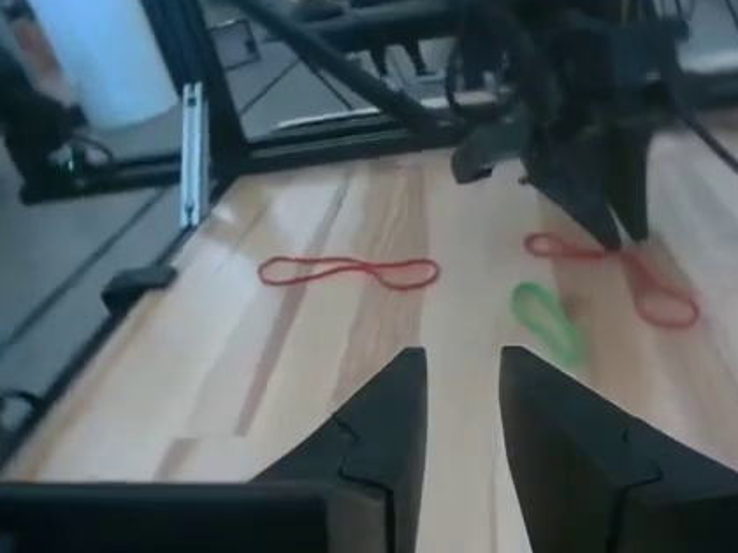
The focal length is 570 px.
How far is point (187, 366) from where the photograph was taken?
0.382 meters

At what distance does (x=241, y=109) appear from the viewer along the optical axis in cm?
63.1

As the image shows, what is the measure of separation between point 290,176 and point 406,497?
1.886 feet

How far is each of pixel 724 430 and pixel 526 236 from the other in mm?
205

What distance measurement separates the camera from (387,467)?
63 mm

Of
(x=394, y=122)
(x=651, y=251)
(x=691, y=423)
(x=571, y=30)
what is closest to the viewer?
(x=691, y=423)

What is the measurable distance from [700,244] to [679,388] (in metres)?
0.137

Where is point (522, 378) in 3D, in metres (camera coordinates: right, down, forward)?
(0.025, 0.016, 0.090)

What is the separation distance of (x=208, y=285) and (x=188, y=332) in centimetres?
6.2

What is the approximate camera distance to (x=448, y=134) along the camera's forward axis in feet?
1.962

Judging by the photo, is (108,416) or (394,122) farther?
(394,122)

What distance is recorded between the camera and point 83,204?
69.0 cm

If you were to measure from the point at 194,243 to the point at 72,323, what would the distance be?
4.87 inches

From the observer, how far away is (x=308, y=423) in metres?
0.314

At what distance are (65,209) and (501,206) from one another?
51.1 cm

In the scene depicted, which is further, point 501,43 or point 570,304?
point 501,43

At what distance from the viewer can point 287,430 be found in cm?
31.3

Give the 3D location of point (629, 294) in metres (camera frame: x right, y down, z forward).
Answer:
(0.161, 0.011, 0.342)

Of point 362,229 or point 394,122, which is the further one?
point 394,122

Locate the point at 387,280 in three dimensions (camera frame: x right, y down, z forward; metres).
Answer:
(0.014, 0.002, 0.413)

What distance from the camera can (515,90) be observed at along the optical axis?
377mm

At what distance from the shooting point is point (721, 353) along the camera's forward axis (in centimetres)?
28.6

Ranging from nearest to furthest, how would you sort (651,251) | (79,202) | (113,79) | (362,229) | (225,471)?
(225,471) → (651,251) → (362,229) → (79,202) → (113,79)
